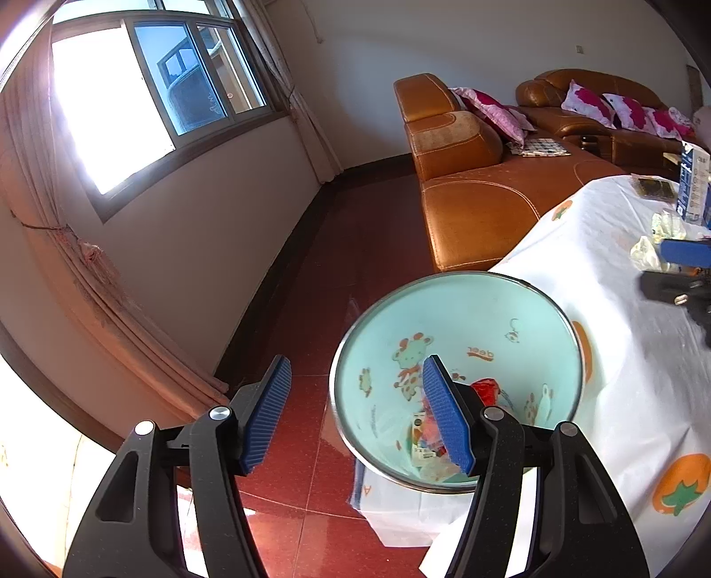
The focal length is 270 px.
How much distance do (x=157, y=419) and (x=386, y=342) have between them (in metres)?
0.865

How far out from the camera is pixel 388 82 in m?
1.916

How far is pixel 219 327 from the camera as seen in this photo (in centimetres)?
109.7

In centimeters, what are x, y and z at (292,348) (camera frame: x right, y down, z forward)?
(-27.4, 24.1, 114.6)

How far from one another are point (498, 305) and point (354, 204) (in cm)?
197.6

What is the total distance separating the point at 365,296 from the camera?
1.260 m

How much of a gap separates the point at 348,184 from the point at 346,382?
2499 mm

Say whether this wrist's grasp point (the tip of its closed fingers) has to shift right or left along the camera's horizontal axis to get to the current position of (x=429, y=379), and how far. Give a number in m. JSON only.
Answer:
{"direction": "right", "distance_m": 0.031}

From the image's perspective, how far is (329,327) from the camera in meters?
1.182

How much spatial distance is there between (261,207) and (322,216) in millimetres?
705

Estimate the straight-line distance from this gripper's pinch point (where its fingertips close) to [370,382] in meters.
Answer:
0.173

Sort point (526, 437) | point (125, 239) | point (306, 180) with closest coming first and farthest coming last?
point (526, 437)
point (125, 239)
point (306, 180)

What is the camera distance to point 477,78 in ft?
5.695

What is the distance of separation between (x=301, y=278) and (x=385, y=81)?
6.335ft

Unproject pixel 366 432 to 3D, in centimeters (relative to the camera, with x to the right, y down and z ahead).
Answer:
(1.0, 13.3, 23.5)

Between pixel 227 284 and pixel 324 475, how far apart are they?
36.22 inches

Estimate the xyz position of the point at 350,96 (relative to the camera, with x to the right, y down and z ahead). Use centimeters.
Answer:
(-4.4, -177.7, 202.6)

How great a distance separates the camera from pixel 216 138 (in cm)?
114.6

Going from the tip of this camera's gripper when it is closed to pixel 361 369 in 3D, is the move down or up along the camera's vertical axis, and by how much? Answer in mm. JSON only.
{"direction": "down", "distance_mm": 45}

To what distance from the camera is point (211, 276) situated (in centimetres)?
109.1

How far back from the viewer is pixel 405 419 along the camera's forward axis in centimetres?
36.5

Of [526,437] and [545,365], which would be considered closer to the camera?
[526,437]

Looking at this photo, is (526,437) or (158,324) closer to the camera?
(526,437)

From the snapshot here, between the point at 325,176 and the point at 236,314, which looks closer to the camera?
the point at 236,314

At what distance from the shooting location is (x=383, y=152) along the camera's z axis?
237.8 centimetres

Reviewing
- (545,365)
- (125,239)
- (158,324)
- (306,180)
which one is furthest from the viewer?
(306,180)

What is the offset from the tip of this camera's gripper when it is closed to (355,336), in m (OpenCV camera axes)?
(0.000, 0.008, 0.138)
